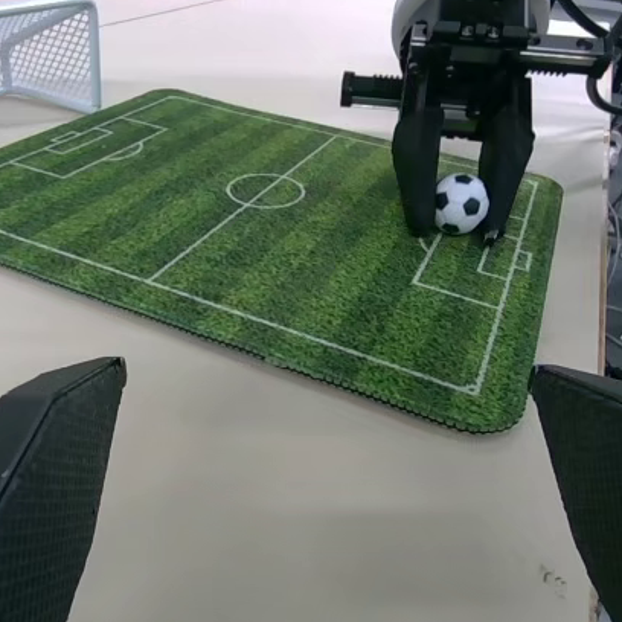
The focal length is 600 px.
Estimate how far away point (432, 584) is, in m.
0.117
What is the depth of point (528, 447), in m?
0.147
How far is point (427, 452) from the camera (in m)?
0.144
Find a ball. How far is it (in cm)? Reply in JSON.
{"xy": [461, 201], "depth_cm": 22.4}
